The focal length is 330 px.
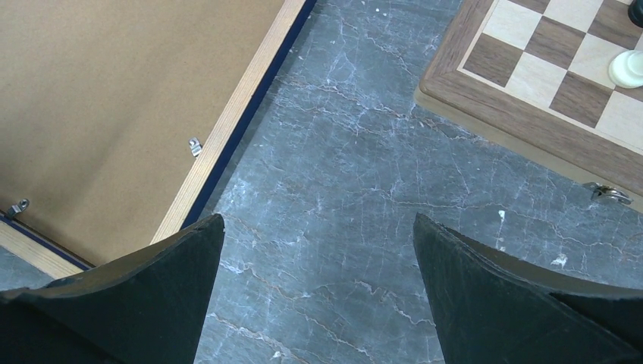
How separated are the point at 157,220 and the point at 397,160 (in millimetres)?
184

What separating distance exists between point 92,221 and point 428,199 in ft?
0.83

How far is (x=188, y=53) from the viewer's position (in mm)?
261

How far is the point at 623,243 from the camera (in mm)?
221

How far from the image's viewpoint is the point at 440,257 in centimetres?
11.6

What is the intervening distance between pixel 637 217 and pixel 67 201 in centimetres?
41.5

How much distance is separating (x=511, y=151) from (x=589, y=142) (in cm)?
4.4

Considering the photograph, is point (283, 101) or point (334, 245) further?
point (283, 101)

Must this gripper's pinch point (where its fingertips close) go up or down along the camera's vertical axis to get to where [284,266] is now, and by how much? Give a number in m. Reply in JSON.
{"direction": "down", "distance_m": 0.043}

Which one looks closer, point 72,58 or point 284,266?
point 284,266

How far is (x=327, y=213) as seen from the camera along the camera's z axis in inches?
9.49

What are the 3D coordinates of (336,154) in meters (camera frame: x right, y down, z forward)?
(0.012, -0.022, 0.247)

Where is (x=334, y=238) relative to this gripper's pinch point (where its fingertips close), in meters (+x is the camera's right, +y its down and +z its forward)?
(0.012, 0.023, 0.088)

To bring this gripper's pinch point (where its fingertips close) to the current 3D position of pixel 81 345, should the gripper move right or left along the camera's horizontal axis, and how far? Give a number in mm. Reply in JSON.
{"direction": "left", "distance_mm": 45}

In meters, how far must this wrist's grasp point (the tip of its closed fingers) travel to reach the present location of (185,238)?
0.06

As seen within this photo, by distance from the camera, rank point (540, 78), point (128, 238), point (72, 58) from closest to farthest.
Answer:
point (540, 78)
point (128, 238)
point (72, 58)

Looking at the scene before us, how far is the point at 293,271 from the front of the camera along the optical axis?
0.24 metres

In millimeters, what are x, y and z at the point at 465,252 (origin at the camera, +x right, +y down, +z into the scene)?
(43, 20, 97)

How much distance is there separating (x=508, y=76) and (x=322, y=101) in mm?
131

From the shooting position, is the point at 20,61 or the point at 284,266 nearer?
the point at 284,266

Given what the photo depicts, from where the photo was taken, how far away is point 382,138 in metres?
0.25

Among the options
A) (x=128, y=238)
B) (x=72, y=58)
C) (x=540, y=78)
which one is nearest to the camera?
(x=540, y=78)

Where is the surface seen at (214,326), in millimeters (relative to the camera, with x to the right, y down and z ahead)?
(-76, 103, 235)

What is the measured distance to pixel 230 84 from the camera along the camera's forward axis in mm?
253

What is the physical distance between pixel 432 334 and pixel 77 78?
13.27 inches

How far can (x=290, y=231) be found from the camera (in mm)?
241

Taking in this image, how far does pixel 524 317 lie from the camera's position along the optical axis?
69 mm
